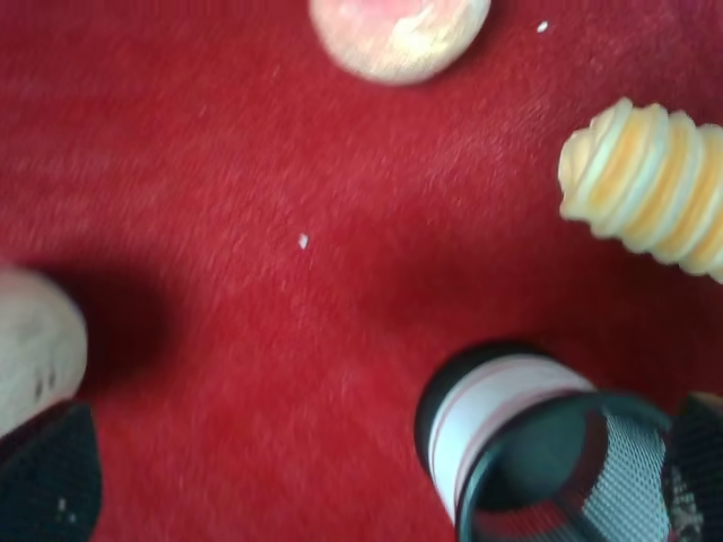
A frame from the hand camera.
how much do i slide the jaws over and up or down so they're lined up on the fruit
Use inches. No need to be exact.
right by 0 inches, up by 2 inches
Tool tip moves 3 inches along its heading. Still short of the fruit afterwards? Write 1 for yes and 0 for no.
1
